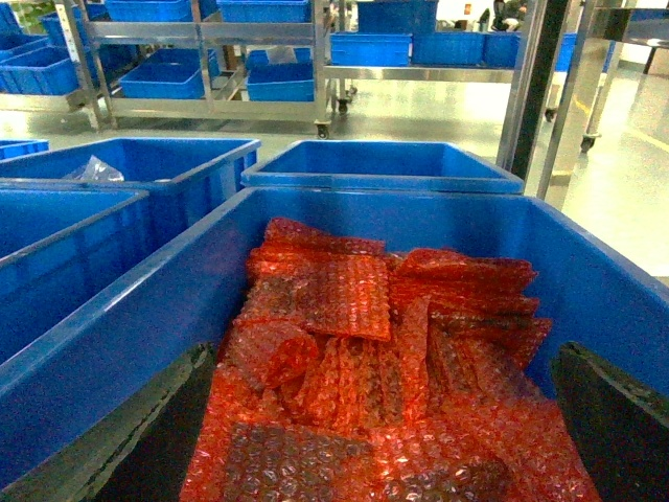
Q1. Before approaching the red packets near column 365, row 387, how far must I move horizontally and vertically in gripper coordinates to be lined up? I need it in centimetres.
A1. Right: 0.6 cm and down: 16.4 cm.

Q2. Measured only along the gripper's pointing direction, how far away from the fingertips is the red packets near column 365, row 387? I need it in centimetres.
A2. About 14.3 cm.

